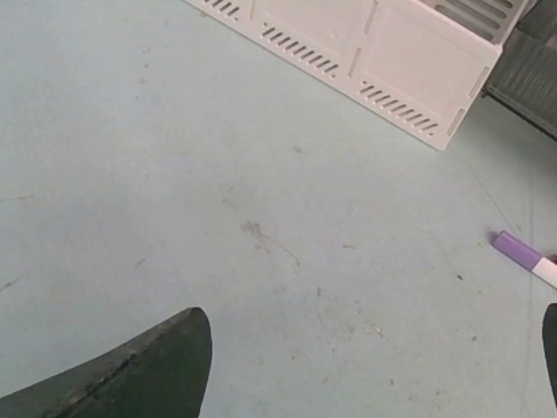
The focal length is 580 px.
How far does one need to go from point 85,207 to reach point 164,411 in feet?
0.718

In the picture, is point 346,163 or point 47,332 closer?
point 47,332

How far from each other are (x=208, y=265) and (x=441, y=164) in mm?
181

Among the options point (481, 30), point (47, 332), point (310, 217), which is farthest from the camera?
point (481, 30)

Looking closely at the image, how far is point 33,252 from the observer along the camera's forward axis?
0.303 meters

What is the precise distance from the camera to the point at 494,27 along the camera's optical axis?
20.21 inches

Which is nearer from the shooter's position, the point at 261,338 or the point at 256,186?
the point at 261,338

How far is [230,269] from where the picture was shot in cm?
31.6

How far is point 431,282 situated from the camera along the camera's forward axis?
1.098 ft

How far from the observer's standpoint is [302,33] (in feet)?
1.332

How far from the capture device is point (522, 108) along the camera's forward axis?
35.3 centimetres

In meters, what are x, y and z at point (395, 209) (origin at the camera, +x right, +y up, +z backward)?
(0.075, 0.000, -0.365)

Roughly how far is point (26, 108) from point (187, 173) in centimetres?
9.4

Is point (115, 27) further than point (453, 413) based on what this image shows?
Yes

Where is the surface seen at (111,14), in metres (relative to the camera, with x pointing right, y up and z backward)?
(-0.108, 0.129, -0.421)

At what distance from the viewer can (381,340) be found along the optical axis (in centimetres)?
30.5

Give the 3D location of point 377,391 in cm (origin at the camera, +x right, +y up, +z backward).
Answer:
(5.1, -9.3, -28.7)

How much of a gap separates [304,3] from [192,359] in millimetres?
304

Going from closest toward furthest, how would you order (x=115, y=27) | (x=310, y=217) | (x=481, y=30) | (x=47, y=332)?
(x=47, y=332) < (x=310, y=217) < (x=115, y=27) < (x=481, y=30)

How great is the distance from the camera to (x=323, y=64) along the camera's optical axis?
1.354 feet

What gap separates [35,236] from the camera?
30.9cm

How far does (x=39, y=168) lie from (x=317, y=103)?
177 millimetres

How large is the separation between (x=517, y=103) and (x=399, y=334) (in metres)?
0.166
